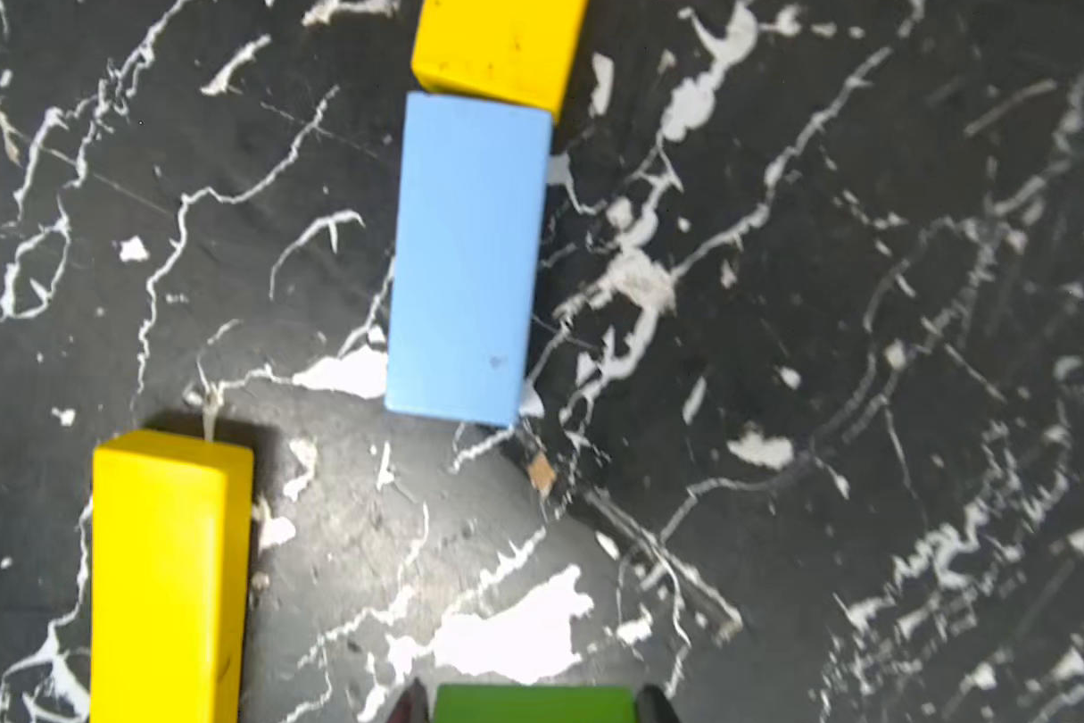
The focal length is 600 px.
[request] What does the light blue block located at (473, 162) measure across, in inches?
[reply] It's about 1.1in across.
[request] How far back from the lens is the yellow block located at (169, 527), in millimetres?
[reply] About 133mm from the camera.
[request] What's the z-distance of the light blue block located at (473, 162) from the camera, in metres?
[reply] The camera is 0.118m from the light blue block located at (473, 162).
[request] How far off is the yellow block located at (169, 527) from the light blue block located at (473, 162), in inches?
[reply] Around 3.9in, point to point.
